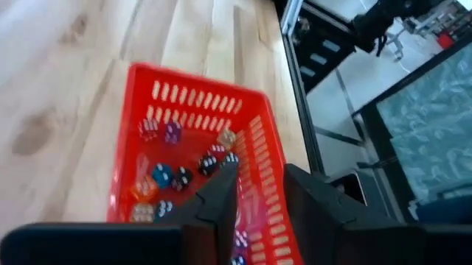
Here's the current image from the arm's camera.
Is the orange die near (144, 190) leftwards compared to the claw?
Yes
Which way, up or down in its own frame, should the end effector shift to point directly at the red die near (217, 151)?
Down
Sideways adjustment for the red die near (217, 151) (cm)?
Left by 3 centimeters
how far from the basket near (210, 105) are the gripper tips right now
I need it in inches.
Approximately 4 inches
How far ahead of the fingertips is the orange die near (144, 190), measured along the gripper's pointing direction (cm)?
Approximately 4 centimeters
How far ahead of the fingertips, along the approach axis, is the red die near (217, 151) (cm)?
Approximately 9 centimeters
